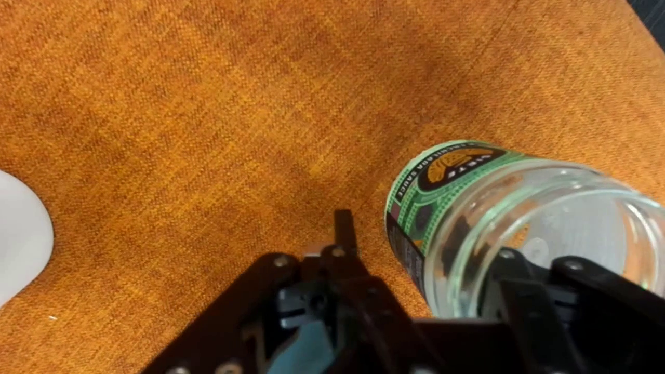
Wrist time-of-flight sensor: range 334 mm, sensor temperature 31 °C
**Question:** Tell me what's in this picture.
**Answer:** An empty-looking jar with a green label lies on an orange woven surface beside a black gripper, with part of a white rounded object at the left edge.

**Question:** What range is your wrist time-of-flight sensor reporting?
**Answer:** It is reporting a range of 334 mm.

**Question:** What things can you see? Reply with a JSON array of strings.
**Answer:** ["jar with a green label", "white rounded object", "orange woven surface", "black gripper"]

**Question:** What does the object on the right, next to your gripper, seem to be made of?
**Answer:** Clear glass

**Question:** Need depth of the point at (524, 128) from the camera. A rough figure will do.
**Answer:** That's 233 millimeters.

